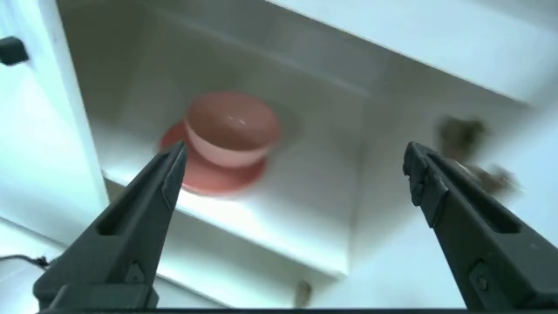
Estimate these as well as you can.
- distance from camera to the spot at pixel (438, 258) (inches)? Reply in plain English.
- The camera is separated from the spot at pixel (438, 258) by 8.6 inches.
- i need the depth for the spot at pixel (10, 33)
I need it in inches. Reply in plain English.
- The range from the camera to the spot at pixel (10, 33) is 9.6 inches.
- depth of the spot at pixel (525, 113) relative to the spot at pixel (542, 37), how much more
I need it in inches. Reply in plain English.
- Compared with the spot at pixel (542, 37), the spot at pixel (525, 113) is farther from the lens by 1.3 inches.
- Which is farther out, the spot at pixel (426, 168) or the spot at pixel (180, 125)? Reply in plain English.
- Of the spot at pixel (426, 168) and the spot at pixel (180, 125), the one sitting further away is the spot at pixel (180, 125).
